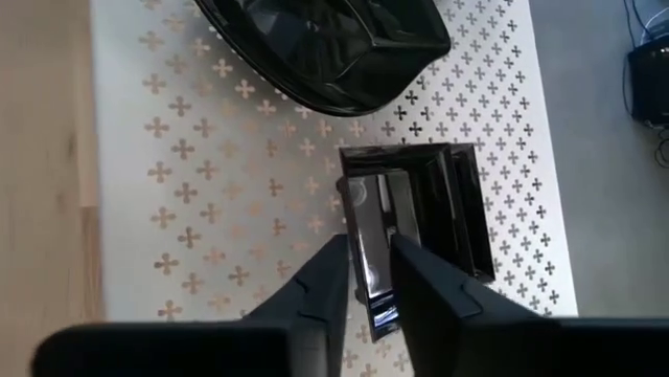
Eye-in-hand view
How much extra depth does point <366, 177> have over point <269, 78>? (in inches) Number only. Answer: 1.1
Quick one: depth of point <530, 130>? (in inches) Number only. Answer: 7.8
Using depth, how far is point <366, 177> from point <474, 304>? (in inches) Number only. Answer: 3.3
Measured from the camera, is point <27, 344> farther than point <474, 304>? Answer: yes
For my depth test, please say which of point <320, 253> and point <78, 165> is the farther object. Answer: point <78, 165>
